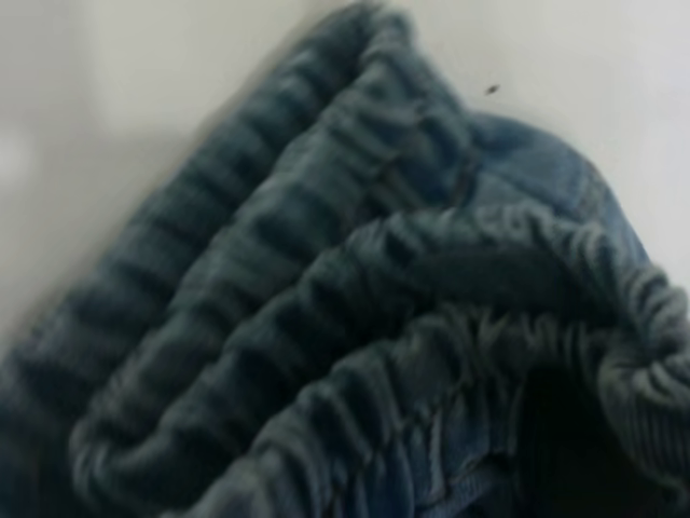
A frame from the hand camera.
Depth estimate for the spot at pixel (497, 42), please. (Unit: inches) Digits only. 9.5
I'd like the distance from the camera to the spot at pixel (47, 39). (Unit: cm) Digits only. 17.6
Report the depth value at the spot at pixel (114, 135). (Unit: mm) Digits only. 189
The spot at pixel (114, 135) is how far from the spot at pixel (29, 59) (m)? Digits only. 0.028
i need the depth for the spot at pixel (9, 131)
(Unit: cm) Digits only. 17.4
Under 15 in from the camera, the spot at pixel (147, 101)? Yes
